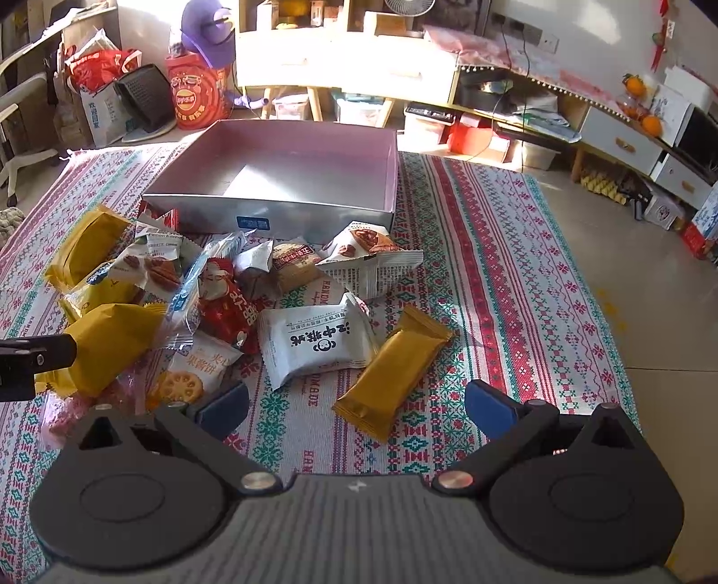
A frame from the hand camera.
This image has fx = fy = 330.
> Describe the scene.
A table with a colourful patterned cloth holds a pile of wrapped snacks in front of an empty open bin. A dark gripper reaches in from the bottom of the view. Behind the table are bags, a red bucket and furniture with drawers in a sunlit room.
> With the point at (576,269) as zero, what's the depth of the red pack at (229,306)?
-0.117m
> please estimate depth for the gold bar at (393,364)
0.221m
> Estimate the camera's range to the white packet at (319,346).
0.220m
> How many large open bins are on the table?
One
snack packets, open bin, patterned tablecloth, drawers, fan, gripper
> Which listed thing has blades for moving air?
Fan
